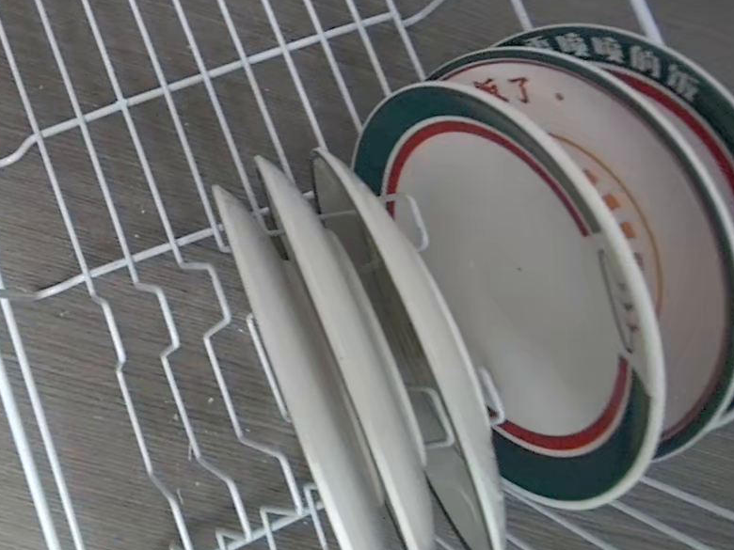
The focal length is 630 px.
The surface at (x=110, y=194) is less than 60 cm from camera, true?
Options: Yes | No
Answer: Yes
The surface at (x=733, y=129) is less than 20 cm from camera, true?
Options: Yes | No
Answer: No
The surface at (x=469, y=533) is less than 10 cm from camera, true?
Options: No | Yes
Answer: No
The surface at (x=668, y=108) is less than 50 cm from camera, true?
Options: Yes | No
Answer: Yes
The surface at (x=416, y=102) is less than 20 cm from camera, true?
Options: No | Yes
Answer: No
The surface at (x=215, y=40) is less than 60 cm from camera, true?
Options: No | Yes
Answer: Yes
